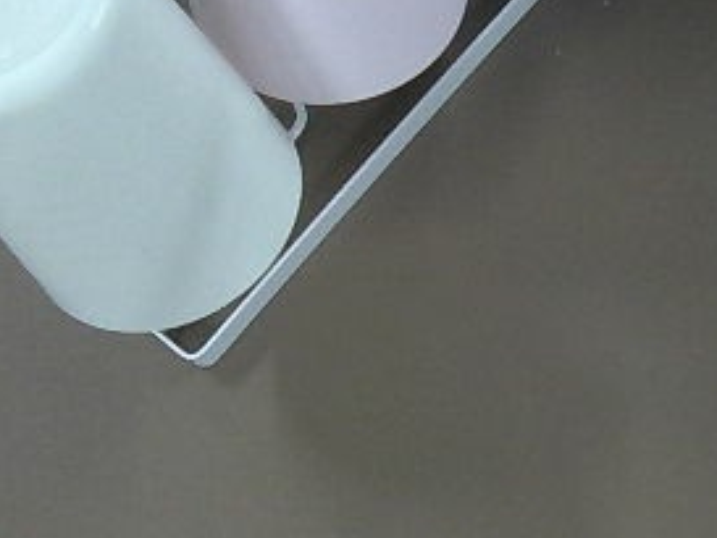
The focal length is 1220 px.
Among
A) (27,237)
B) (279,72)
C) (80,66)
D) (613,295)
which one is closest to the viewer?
(80,66)

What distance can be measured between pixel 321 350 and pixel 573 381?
83 millimetres

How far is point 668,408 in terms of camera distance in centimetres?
37.7

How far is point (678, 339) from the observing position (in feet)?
1.255

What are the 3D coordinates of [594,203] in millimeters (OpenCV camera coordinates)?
(77, -22, 400)

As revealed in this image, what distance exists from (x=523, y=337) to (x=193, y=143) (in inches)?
5.66

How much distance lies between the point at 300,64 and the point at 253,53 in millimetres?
12

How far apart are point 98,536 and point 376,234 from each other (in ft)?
0.434

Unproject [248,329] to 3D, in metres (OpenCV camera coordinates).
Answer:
(-0.036, 0.020, 0.411)

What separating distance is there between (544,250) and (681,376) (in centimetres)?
6.1

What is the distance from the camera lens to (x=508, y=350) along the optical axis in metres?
0.392

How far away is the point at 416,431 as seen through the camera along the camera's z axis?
391 millimetres

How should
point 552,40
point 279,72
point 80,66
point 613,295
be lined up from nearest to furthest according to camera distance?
point 80,66, point 279,72, point 613,295, point 552,40

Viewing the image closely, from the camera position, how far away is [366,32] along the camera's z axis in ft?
1.030

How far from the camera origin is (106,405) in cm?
41.2

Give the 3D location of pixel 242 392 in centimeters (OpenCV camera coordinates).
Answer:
(-3.7, 4.0, 40.5)

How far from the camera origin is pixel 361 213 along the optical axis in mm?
414

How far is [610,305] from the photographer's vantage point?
15.34 inches

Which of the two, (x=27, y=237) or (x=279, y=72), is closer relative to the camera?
(x=27, y=237)

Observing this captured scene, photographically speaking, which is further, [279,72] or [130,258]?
[279,72]

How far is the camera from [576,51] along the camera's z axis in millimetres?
415

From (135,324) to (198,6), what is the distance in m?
0.082

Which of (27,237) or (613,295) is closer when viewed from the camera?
(27,237)
